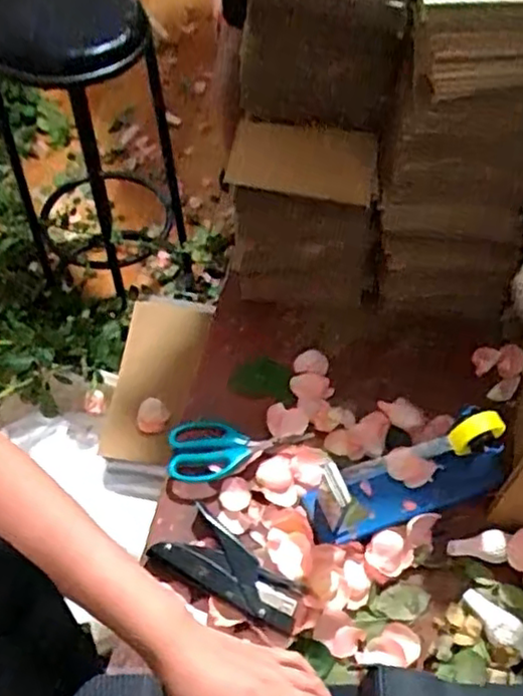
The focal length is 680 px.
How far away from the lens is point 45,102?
83.91 inches

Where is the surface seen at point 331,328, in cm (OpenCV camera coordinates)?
(8.4, -2.1, 82.0)

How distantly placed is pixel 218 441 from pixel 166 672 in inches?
10.83

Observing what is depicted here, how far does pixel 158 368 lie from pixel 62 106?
148.8 cm

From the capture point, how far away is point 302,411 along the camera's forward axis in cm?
76.3

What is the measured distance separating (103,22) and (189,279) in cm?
74.3

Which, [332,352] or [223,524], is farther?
[332,352]

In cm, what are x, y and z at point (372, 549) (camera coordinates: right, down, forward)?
(11.0, 20.0, 65.3)

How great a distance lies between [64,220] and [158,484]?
96.7 cm

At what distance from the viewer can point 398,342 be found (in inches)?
32.21

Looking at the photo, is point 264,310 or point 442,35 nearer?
point 442,35

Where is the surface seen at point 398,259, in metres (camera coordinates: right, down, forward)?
(0.152, -0.095, 0.766)

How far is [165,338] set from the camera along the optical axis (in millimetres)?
884

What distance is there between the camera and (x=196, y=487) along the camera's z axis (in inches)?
27.69

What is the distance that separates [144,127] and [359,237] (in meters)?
1.45

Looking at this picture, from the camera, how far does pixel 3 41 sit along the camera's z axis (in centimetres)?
129.0

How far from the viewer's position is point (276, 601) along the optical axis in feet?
2.04

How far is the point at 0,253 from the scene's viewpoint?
192.1cm

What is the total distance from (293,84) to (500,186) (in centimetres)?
23.0

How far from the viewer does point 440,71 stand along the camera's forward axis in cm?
58.6

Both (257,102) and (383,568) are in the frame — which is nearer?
(383,568)

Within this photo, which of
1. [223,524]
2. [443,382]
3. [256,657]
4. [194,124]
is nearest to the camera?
[256,657]

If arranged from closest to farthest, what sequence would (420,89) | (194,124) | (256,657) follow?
(256,657), (420,89), (194,124)
